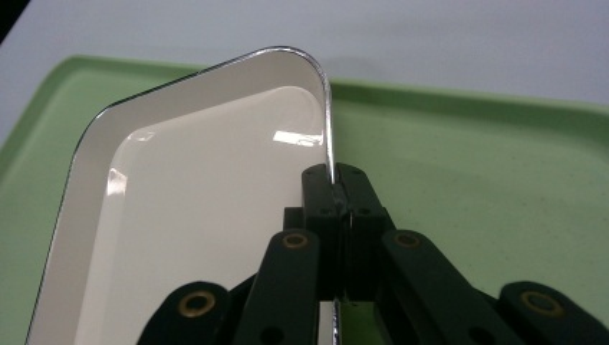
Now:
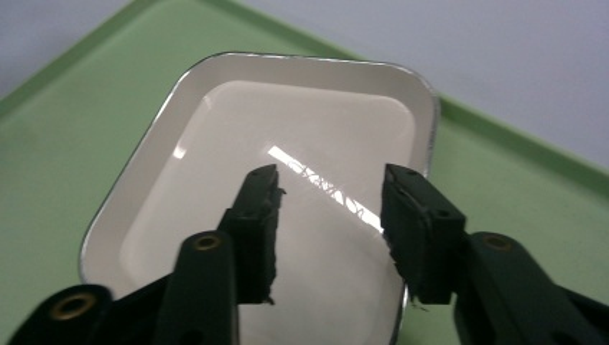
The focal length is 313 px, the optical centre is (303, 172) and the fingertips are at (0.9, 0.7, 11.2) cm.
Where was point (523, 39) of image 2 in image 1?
out of view
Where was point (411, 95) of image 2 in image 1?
[299, 74]
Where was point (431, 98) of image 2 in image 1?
[315, 68]
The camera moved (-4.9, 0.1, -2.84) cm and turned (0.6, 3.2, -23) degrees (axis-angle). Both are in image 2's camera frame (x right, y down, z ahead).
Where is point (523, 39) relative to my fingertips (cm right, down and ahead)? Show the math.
In image 1: out of view, so can't triangulate
Depth ≈ 17.5 cm
Right of the camera = (x − centre x) × depth ÷ focal length = (523 − 303) × 17.5 ÷ 313 = 12.3 cm
Down from the camera = (y − centre y) × depth ÷ focal length = (39 − 172) × 17.5 ÷ 313 = -7.4 cm
From the fingertips = (right, down, depth) − fingertips = (12.3, -7.4, 17.5) − (0.9, 0.7, 11.2) = (11.4, -8.1, 6.3) cm
Between the fingers? no
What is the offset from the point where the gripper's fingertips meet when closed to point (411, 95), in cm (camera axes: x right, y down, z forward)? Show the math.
In image 1: (299, 74)
Lens distortion: small
With the camera's turn undone = (299, 74) rotated by (-0.6, -3.2, 23) degrees = (320, 80)
Disparity in x = 320 − 411 = -91 px
Pixels from centre = 320 − 303 = 17 px
Depth = (focal length × move right − pixels from centre × move ahead) ÷ disparity = (313 × (-4.9) − 17 × (-2.84)) ÷ (-91) = (-1533.7 − (-48.28)) ÷ (-91) = -1485.42 ÷ (-91) = 16.3 cm
Right of the camera = (x − centre x) × depth ÷ focal length = (411 − 303) × 16.3 ÷ 313 = 5.6 cm
Down from the camera = (y − centre y) × depth ÷ focal length = (95 − 172) × 16.3 ÷ 313 = -4.0 cm
From the fingertips = (right, down, depth) − fingertips = (5.6, -4.0, 16.3) − (0.9, 0.7, 11.2) = (4.7, -4.7, 5.1) cm
Between the fingers? no
